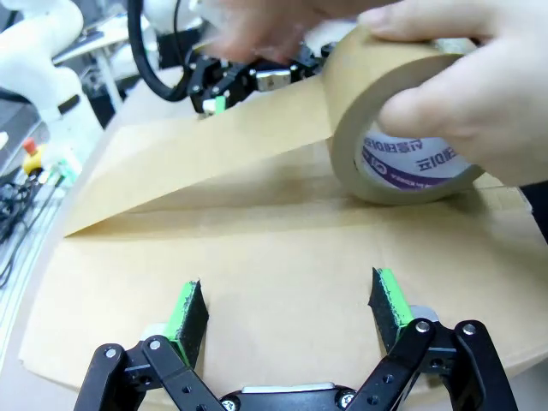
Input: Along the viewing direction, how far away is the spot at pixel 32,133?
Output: ~2289 millimetres.
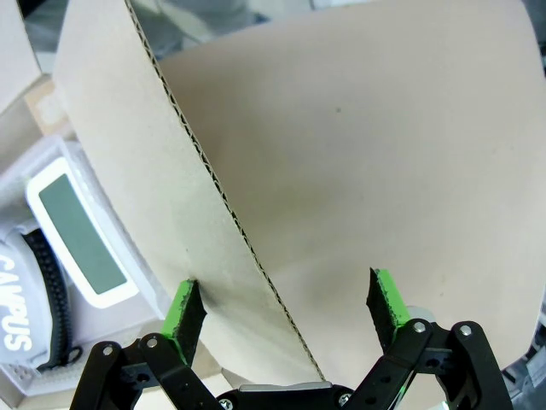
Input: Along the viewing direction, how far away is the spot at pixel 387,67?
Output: ~260 millimetres.
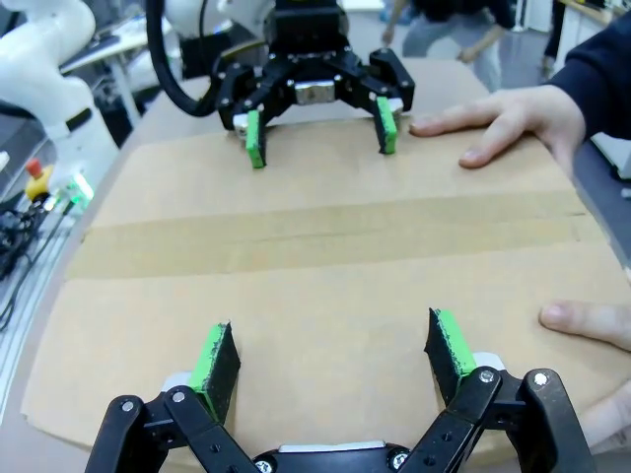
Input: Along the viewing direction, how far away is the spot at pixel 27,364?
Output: ~257 millimetres.
